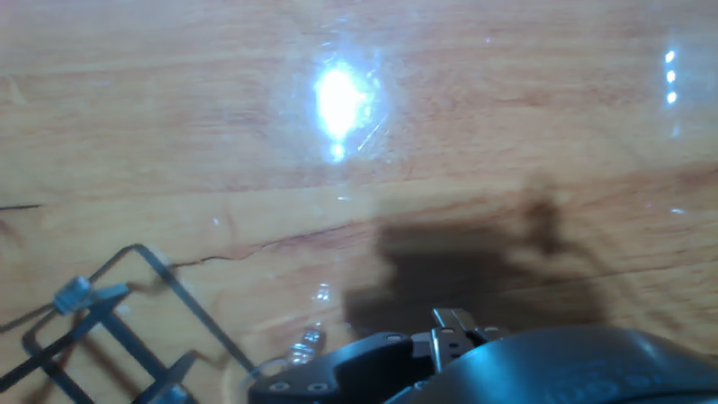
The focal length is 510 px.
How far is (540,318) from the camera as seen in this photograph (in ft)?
1.39

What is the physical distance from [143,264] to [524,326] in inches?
12.50

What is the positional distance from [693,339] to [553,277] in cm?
13.1

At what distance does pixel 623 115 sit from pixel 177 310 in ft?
1.29

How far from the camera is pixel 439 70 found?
0.40 m

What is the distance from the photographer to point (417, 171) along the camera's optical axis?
1.349ft

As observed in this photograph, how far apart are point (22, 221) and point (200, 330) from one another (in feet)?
0.55

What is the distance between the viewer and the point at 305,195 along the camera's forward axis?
1.350 ft

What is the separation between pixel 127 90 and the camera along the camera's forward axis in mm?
402

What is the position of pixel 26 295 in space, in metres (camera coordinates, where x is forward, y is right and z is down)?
(0.414, -0.276, 0.074)

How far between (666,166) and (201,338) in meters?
0.41

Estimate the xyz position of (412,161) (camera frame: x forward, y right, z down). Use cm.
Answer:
(41.0, 3.7, -3.5)

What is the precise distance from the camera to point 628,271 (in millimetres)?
421

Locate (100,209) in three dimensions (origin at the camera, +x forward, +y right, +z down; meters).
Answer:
(0.409, -0.213, 0.004)

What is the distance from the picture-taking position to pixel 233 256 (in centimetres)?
41.5

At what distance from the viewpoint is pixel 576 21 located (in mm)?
402

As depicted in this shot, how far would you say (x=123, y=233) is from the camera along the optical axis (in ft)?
1.35

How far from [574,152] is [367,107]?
17.2 centimetres
